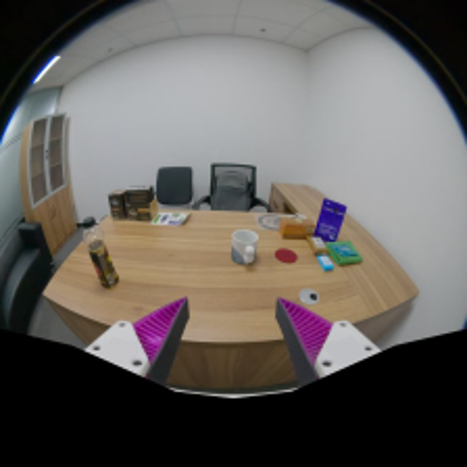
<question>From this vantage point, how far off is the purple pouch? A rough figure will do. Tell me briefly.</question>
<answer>752mm from the camera.</answer>
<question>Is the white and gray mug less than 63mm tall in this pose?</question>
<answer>No.</answer>
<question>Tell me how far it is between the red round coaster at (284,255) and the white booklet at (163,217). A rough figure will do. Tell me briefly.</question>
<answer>Best guess: 622mm.</answer>
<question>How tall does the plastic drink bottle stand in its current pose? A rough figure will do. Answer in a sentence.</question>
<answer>It's 218mm tall.</answer>
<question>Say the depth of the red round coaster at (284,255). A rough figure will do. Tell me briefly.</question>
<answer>692mm or so.</answer>
